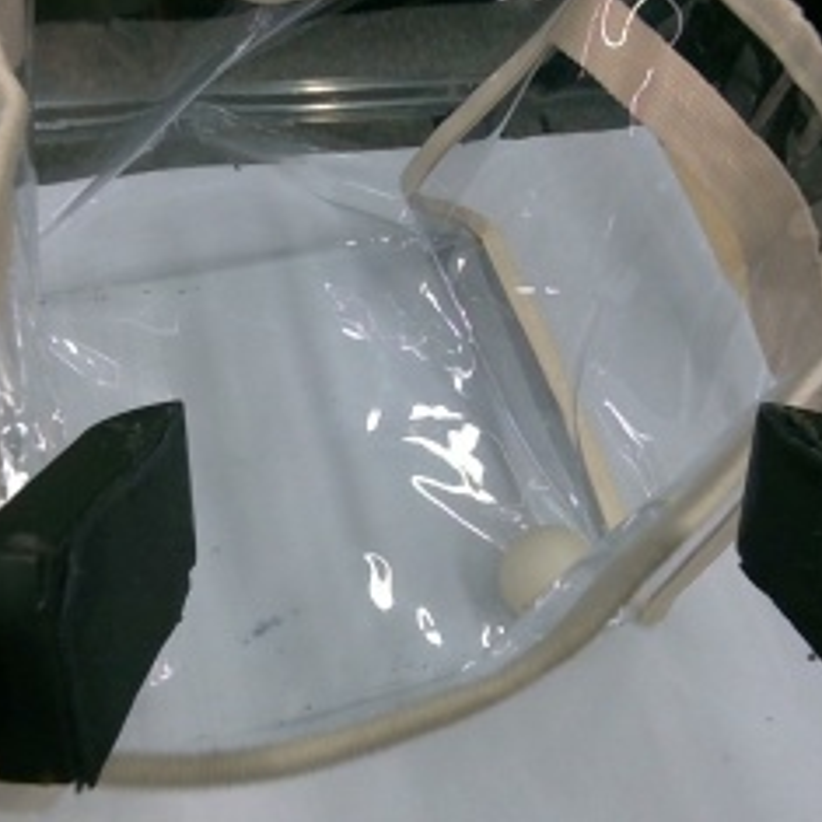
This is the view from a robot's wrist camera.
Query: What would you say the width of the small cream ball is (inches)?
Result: around 0.9 inches
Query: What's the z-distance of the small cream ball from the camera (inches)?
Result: around 12.8 inches
